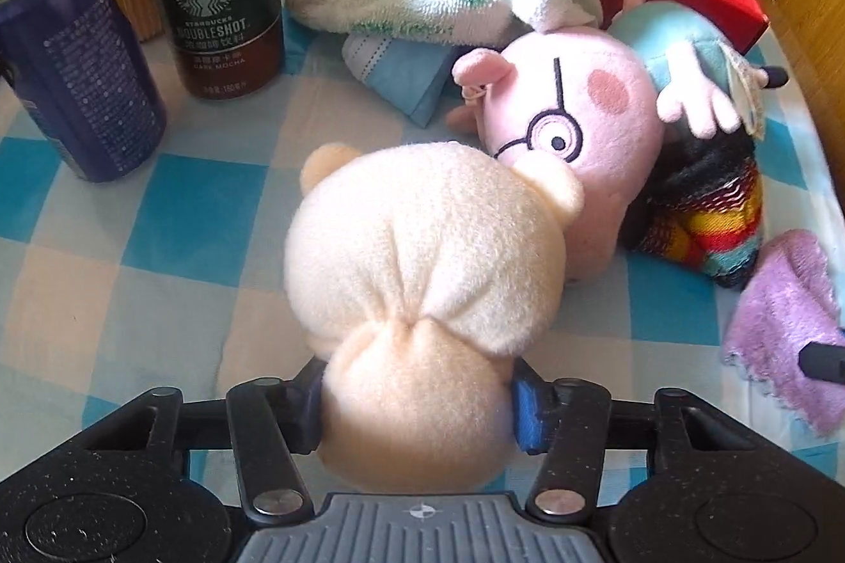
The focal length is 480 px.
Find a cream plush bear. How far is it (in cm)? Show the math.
Position in the image: (424, 259)
Edges: (291, 305), (544, 330)
Span in pixels = √((544 − 291)² + (330 − 305)²) = 254 px
True span ≈ 6.2 cm
Depth = focal length × true span / span in pixels = 480 × 6.2 / 254 = 11.7 cm
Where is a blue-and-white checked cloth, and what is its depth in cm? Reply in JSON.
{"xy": [62, 297], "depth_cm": 15.6}
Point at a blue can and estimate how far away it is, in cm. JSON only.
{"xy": [44, 11], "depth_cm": 9.4}
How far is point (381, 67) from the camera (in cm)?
19.1
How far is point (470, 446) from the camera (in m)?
0.102
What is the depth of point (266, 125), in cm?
20.1
